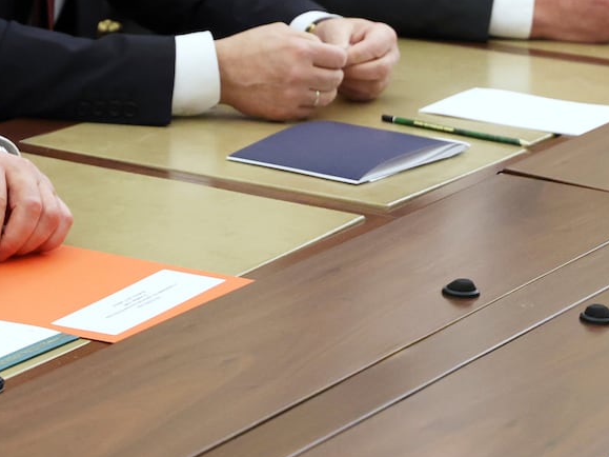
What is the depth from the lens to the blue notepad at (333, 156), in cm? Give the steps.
Edges: (229, 158), (466, 144)
Actual span across the line of sight ≈ 28.3 cm
Span in pixels = √((466 − 229)² + (158 − 144)²) = 237 px
Focal length ≈ 2190 px
Depth = focal length × actual span / span in pixels = 2190 × 28.3 / 237 = 261.5 cm
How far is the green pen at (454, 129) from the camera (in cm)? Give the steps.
Edges: (380, 117), (528, 144)
Actual span across the line of sight ≈ 19.0 cm
Span in pixels = √((528 − 380)² + (144 − 117)²) = 150 px
Depth = focal length × actual span / span in pixels = 2190 × 19.0 / 150 = 277.4 cm
